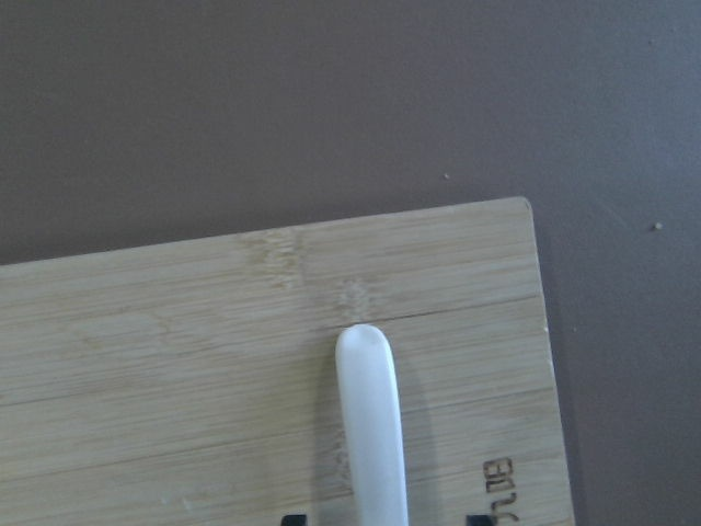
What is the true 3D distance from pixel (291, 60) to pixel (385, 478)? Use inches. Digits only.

5.5

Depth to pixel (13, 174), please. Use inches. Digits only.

6.7

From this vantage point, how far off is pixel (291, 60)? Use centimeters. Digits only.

18.0

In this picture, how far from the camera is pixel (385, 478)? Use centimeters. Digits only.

14.8

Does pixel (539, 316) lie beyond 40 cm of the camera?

No

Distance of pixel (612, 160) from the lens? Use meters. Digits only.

0.191

